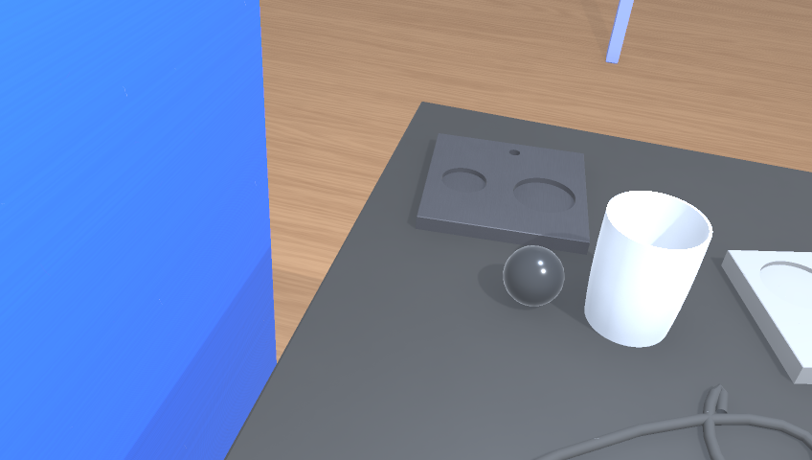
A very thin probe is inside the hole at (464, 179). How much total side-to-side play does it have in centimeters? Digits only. 3.6
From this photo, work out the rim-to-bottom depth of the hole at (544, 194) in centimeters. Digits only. 0.5
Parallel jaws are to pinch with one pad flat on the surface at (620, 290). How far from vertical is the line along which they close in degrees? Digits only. 88
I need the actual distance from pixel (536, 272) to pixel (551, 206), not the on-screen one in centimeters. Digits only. 12.3
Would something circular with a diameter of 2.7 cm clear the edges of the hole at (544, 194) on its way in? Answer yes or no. Yes.
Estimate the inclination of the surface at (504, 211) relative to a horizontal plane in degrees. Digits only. 0
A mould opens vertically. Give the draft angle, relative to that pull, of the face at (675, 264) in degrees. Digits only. 0
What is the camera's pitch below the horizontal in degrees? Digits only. 36
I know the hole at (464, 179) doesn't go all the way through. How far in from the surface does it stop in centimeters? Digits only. 0.4
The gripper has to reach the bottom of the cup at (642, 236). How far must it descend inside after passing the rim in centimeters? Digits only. 7.7
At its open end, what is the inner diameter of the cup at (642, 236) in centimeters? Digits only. 5.8
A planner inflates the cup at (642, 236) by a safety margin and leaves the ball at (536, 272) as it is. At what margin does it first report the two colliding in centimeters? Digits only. 1.5
